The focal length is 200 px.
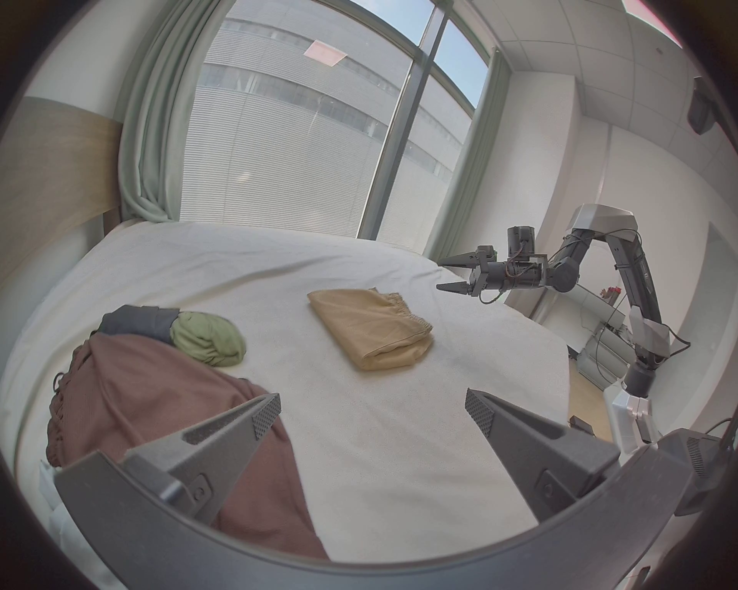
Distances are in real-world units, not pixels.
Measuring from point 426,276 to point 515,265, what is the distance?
27.33 inches

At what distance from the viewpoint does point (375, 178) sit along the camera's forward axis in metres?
1.417

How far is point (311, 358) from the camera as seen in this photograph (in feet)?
1.083

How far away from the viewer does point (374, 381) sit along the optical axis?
32.9 cm

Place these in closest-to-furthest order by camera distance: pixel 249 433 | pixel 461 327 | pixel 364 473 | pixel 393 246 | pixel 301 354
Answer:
pixel 249 433 < pixel 364 473 < pixel 301 354 < pixel 461 327 < pixel 393 246

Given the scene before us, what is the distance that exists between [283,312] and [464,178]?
6.685ft

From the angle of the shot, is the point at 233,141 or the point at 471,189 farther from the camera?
the point at 471,189

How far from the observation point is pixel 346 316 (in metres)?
0.411

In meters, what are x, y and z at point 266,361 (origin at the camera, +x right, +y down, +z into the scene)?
(-0.166, 0.107, 0.292)

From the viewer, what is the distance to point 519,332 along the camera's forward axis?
0.723 meters

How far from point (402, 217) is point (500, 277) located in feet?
4.806

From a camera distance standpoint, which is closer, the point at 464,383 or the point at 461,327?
the point at 464,383

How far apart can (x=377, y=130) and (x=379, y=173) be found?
0.329 metres

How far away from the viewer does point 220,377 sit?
211 mm

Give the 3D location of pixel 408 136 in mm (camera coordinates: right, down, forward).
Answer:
(299, -1190, 1236)

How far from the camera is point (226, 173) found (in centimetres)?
85.3

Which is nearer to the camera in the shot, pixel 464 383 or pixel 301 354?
pixel 301 354

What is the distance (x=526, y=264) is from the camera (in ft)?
1.079

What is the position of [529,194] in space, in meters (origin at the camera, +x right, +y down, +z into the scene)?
(1.558, -0.982, 1.472)

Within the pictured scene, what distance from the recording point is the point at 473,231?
194.4cm

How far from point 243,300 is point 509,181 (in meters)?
2.386

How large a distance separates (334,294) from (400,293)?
295 mm

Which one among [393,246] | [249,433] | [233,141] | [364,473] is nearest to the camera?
[249,433]
